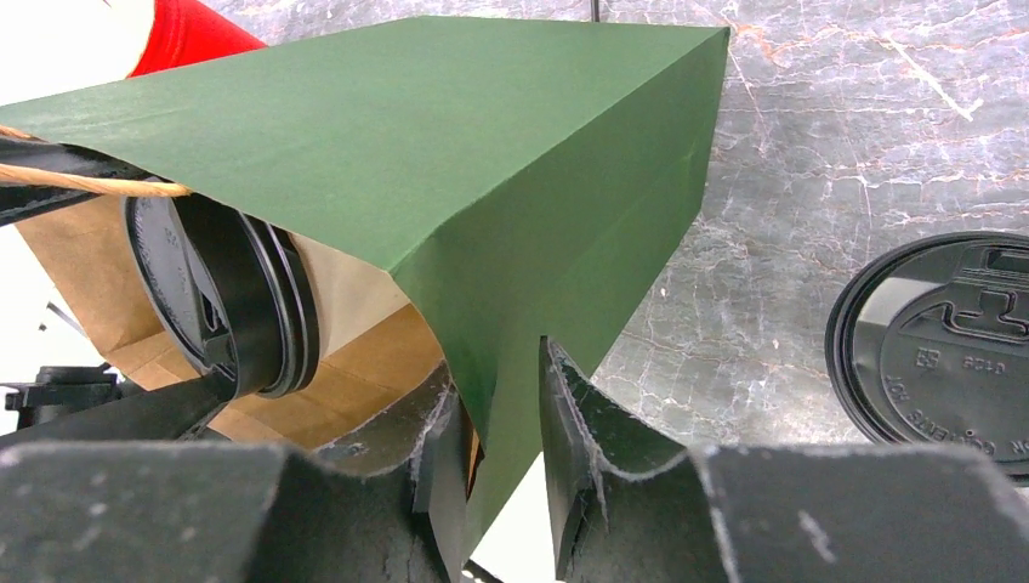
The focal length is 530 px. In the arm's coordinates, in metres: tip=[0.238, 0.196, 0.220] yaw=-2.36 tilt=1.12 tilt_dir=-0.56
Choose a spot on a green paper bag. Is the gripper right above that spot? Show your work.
Green paper bag: pixel (481, 151)
Going straight down, the gripper lands at: (506, 352)
Offset right in the image ≈ 0.005 m (measured in the arm's xy plane; from this camera angle, the point appears left of the landing spot)
Offset up in the image ≈ 0.048 m
Image right, in the arm's axes = (cos(yaw), sin(yaw)) = (cos(-2.36), sin(-2.36)) = (-0.710, -0.704)
Image up, in the arm's axes = (-sin(yaw), cos(yaw)) = (0.704, -0.710)
Move = offset right · image right + offset up · image up = 0.005 · (-0.710, -0.704) + 0.048 · (0.704, -0.710) = (0.030, -0.038) m
New position = tip + move = (0.238, 0.196) + (0.030, -0.038) = (0.268, 0.158) m
Distance to move = √(0.030² + (-0.038)²) = 0.048 m
Lined up (within 0.02 m)? 0.048 ≥ 0.02, so no
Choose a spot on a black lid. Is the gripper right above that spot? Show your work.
Black lid: pixel (927, 334)
Going straight down, the gripper lands at: (506, 352)
Offset right in the image ≈ 0.119 m
Offset up in the image ≈ 0.008 m
Image right, in the arm's axes = (cos(yaw), sin(yaw)) = (cos(-2.36), sin(-2.36)) = (-0.710, -0.704)
Image up, in the arm's axes = (-sin(yaw), cos(yaw)) = (0.704, -0.710)
Move = offset right · image right + offset up · image up = 0.119 · (-0.710, -0.704) + 0.008 · (0.704, -0.710) = (-0.079, -0.089) m
New position = tip + move = (0.238, 0.196) + (-0.079, -0.089) = (0.159, 0.107) m
Distance to move = √((-0.079)² + (-0.089)²) = 0.119 m
Lined up (within 0.02 m)? 0.119 ≥ 0.02, so no
